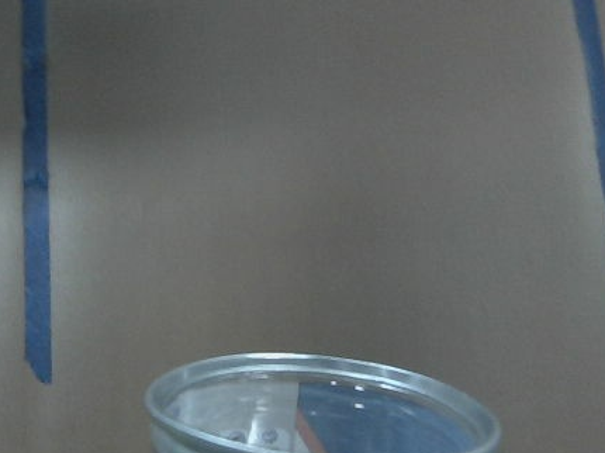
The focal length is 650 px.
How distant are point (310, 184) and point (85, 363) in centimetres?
11.4

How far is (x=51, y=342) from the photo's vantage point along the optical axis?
0.25m

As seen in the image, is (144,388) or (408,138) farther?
(408,138)

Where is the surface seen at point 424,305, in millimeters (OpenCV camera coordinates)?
(49, 32, 262)

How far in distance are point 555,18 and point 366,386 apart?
0.629 ft

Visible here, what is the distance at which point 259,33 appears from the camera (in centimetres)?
28.2

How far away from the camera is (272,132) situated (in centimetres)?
27.3

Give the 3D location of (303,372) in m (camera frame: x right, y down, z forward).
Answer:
(0.000, 0.045, 0.199)

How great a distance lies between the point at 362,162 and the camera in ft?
0.90

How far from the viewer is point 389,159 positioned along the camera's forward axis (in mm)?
274

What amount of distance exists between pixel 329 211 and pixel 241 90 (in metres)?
0.06

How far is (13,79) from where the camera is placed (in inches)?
10.61

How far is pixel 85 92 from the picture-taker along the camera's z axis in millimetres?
271

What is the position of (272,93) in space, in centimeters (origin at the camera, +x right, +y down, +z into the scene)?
(-1.3, -5.6, 27.7)

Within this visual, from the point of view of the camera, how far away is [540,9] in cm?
29.4

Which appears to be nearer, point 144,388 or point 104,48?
point 144,388

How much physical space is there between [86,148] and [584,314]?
0.21m

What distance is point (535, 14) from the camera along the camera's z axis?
294mm

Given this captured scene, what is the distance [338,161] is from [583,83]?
112 millimetres

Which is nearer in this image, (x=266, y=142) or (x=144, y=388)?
(x=144, y=388)

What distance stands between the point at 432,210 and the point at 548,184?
50 millimetres
